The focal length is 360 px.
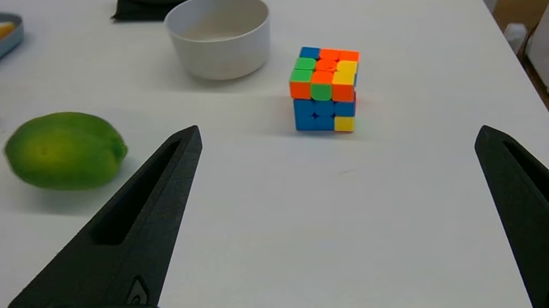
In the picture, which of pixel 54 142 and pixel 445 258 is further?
pixel 54 142

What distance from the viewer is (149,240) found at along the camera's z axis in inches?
3.47

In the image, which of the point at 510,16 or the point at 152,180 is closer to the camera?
the point at 152,180

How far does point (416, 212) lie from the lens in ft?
0.900

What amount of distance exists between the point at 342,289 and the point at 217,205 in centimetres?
11.9

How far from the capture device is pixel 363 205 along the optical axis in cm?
28.3

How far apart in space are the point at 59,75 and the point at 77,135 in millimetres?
215

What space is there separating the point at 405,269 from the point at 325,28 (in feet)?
1.167

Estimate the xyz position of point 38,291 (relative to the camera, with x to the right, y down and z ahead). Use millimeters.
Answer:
(-44, 26, 71)

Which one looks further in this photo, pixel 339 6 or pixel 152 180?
pixel 339 6

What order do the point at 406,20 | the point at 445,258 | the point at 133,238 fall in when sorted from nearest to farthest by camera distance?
1. the point at 133,238
2. the point at 445,258
3. the point at 406,20

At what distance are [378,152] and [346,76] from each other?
75 millimetres

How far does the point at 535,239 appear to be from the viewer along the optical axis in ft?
0.276

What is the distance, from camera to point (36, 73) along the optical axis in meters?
0.450

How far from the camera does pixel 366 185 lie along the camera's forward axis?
11.65 inches

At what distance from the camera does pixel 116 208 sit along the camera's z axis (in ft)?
0.299

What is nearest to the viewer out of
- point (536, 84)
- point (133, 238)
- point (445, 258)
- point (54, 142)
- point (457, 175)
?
point (133, 238)

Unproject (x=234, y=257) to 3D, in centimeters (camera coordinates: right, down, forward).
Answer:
(-2.8, 7.5, 26.1)

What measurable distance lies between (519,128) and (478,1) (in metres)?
0.292

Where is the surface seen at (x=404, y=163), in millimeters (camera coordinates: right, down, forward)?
(116, 8, 310)

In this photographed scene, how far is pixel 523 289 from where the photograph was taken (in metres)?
0.225

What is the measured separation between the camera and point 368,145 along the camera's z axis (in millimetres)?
329

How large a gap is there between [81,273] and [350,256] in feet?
0.684
